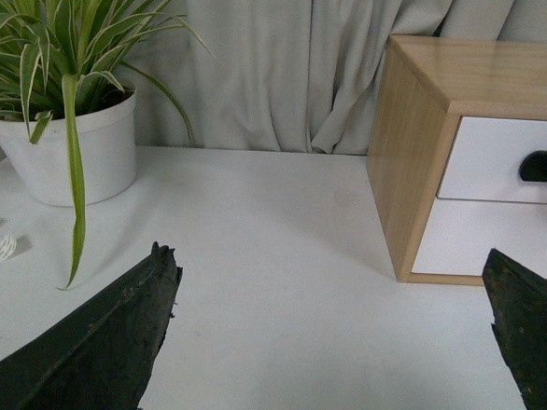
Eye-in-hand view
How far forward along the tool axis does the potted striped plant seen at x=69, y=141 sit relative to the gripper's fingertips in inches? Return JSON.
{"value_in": 10.2}
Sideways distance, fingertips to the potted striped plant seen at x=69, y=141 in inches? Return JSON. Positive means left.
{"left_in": 9.0}
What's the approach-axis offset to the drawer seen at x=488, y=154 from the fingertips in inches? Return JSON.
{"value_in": 8.4}
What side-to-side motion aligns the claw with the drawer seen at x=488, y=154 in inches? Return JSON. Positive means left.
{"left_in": -6.3}
